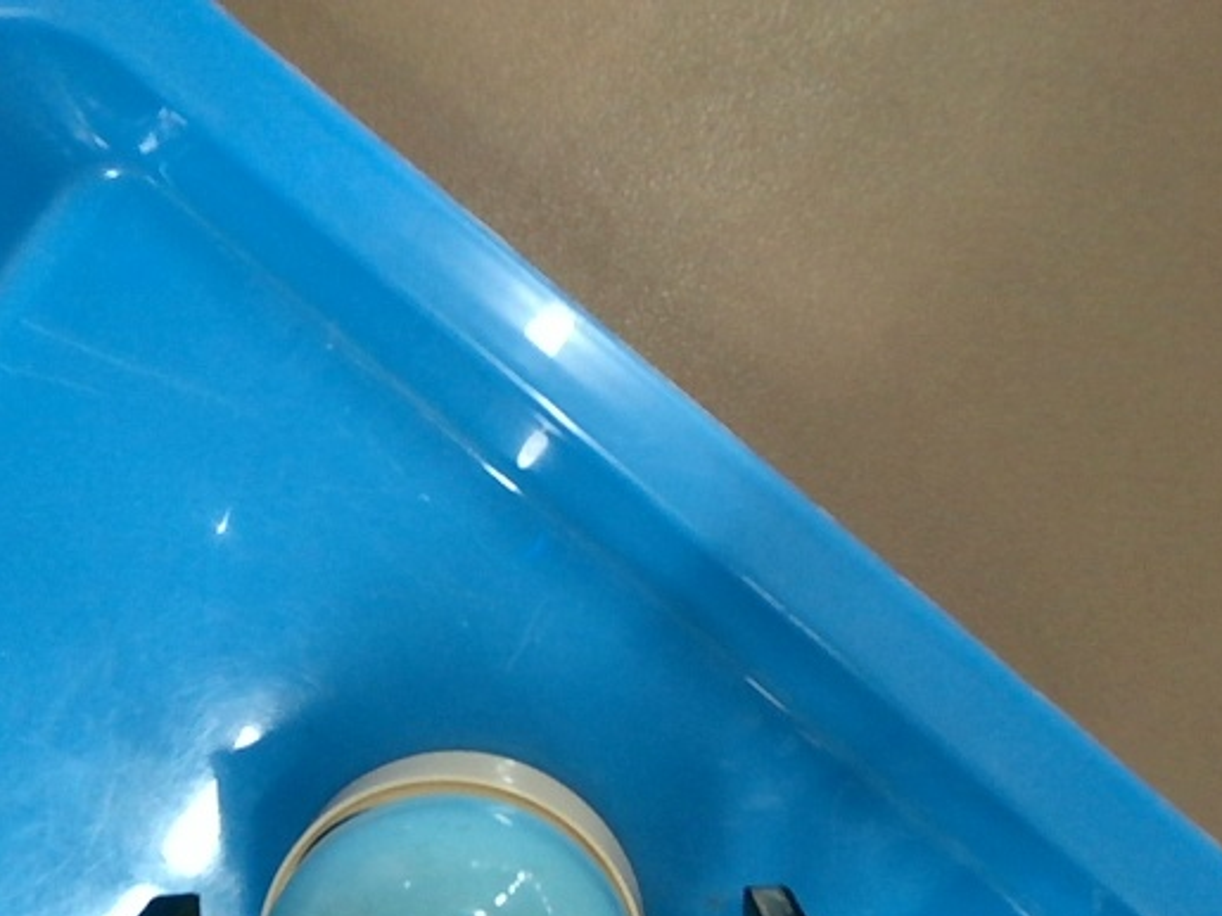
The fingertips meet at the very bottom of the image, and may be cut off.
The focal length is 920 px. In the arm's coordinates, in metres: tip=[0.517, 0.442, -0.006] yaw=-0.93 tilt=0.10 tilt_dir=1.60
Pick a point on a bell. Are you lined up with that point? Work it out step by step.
Bell: pixel (485, 881)
Going straight down, the gripper lands at: (473, 907)
Error right in the image ≈ 0.007 m
Error up in the image ≈ 0.017 m
Image right, in the arm's axes = (cos(yaw), sin(yaw)) = (cos(-0.93), sin(-0.93)) = (0.598, -0.802)
Image up, in the arm's axes = (-sin(yaw), cos(yaw)) = (0.802, 0.598)
Move = error right × image right + error up × image up = 0.007 × (0.598, -0.802) + 0.017 × (0.802, 0.598) = (0.018, 0.005) m
Goal = tip + move = (0.517, 0.442) + (0.018, 0.005) = (0.535, 0.447) m
Length of the move = √(0.018² + 0.005²) = 0.019 m
Lined up (within 0.02 m)? 0.019 < 0.02, so yes
